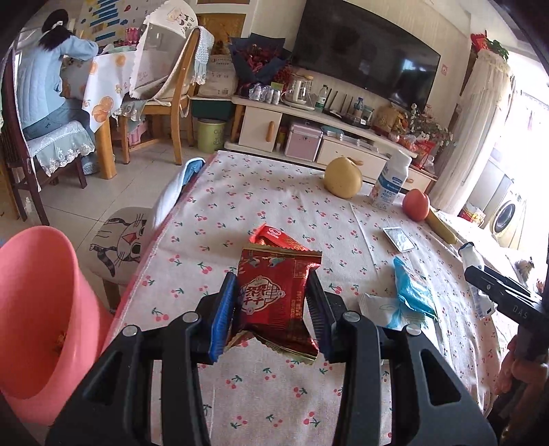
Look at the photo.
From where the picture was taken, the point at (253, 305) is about 0.098 m away.
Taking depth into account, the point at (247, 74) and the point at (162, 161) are 0.818 m apart.
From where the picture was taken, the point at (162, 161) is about 1.264 m away.
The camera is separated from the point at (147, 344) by 0.061 m.
